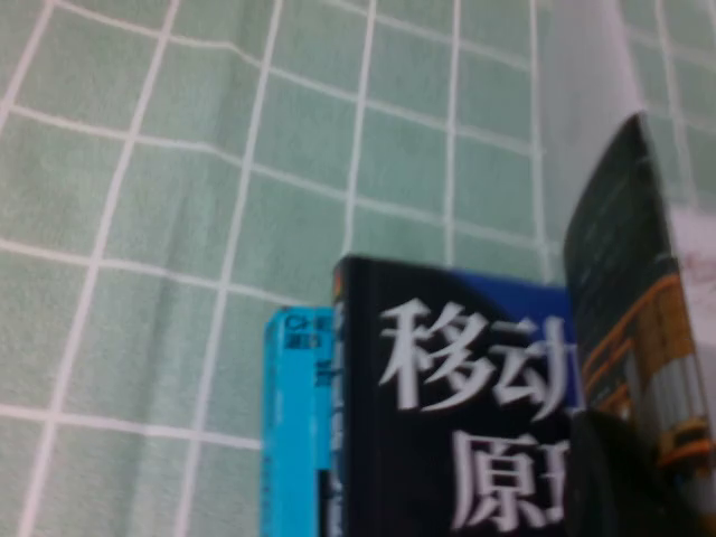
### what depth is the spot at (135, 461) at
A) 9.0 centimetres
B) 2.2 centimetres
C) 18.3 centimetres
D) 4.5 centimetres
C

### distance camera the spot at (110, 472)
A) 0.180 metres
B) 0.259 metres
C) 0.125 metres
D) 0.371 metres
A

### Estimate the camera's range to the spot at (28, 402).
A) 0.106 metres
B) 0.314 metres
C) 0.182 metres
C

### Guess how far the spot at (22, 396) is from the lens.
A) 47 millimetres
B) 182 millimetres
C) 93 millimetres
B

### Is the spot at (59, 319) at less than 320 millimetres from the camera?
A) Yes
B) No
A

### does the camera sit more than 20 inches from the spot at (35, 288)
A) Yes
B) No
B

